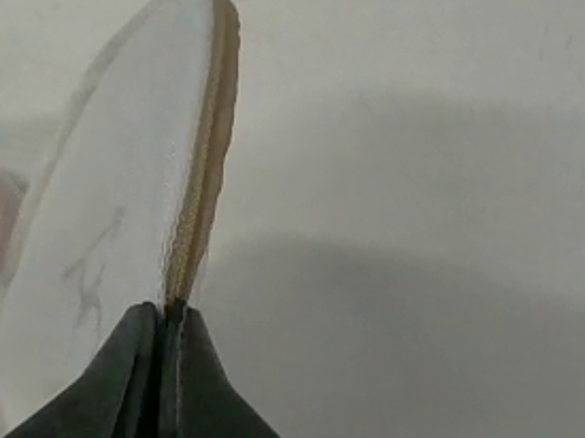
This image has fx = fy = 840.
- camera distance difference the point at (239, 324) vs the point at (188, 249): 21.2 centimetres
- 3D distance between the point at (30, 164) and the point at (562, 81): 24.5 centimetres
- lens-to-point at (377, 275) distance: 36.3 centimetres
